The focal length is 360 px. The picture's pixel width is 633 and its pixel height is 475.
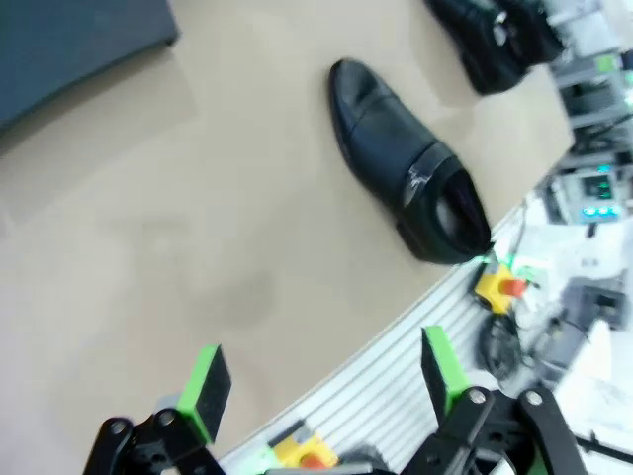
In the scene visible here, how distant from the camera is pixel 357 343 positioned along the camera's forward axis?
16.42 inches

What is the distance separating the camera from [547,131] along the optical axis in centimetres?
61.9

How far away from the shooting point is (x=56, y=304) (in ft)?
0.90

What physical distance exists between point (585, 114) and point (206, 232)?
2.64m

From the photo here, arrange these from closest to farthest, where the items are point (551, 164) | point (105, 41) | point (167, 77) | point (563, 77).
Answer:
point (105, 41)
point (167, 77)
point (551, 164)
point (563, 77)

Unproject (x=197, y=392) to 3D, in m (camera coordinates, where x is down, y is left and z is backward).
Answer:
(0.048, 0.039, -0.104)

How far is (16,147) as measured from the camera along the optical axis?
247mm

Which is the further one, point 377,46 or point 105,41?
point 377,46

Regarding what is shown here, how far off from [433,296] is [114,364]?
21.32 inches

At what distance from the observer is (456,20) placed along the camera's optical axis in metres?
0.45

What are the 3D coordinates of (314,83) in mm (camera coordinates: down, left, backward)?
(-184, 5, -384)

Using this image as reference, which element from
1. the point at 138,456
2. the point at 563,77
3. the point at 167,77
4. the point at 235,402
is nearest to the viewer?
the point at 138,456

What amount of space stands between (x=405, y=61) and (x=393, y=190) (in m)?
0.21

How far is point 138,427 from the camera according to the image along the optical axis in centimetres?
9.0

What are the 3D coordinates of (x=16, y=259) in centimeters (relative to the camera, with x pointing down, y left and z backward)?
(1.5, 28.7, -25.3)

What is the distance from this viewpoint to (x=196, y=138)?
1.083ft

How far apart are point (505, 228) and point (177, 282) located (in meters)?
0.68

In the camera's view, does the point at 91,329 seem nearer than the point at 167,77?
Yes

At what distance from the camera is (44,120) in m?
0.26

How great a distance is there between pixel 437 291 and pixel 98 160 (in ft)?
1.93

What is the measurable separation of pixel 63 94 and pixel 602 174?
2793 mm

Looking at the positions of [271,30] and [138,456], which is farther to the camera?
[271,30]

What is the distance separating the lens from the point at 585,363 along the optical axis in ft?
2.56
